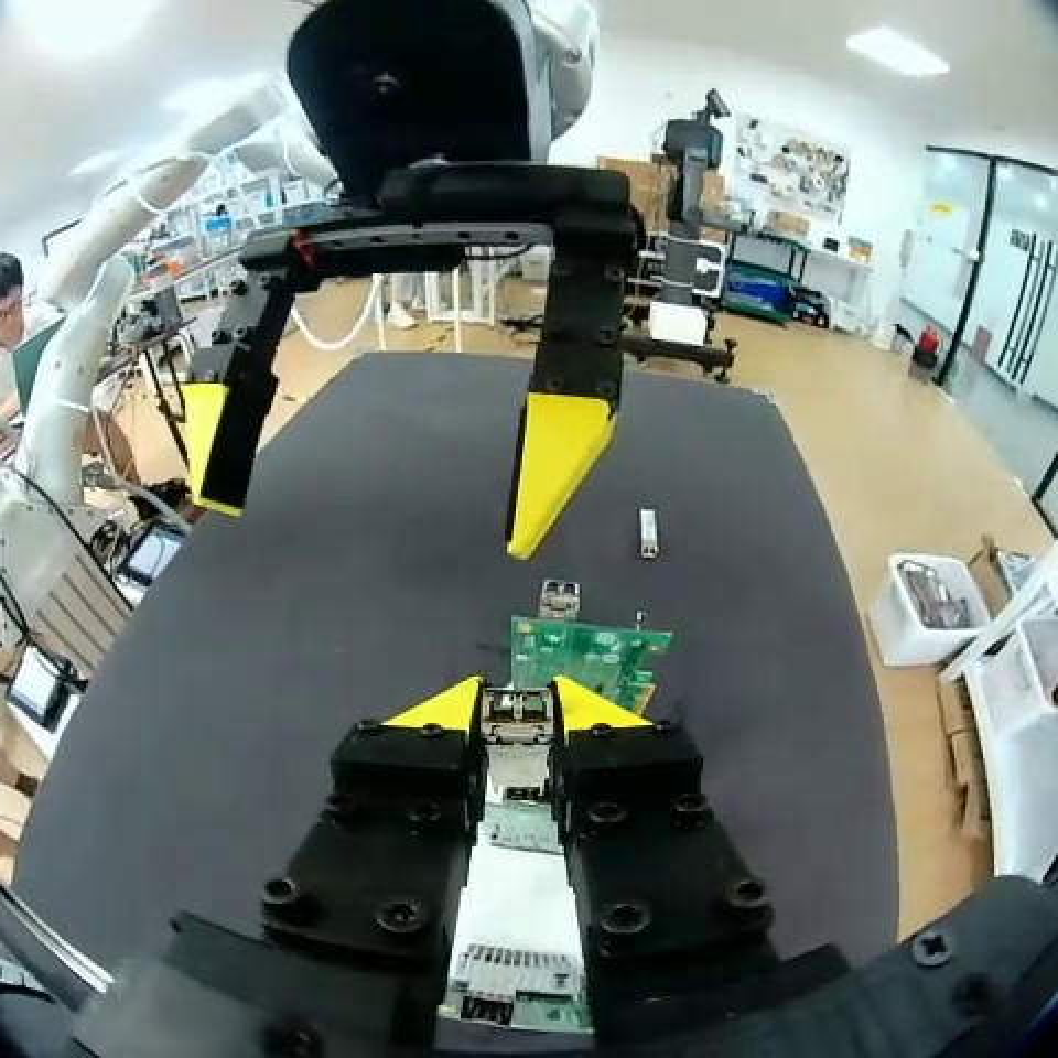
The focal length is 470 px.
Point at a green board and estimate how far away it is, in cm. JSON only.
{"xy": [600, 655], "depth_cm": 19.5}
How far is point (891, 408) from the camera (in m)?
2.319
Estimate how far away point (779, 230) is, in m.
3.194
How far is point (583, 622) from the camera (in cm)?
35.5
